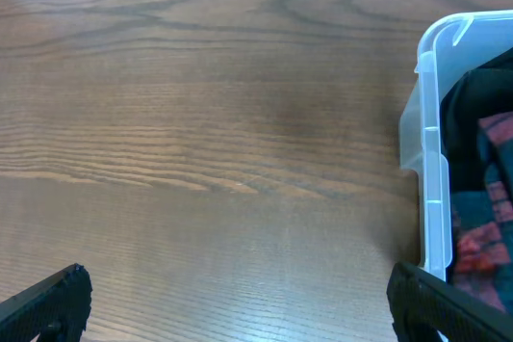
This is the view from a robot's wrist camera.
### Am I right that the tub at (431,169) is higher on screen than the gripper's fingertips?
yes

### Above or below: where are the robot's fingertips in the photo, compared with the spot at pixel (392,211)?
below

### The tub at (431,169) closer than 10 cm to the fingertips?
no

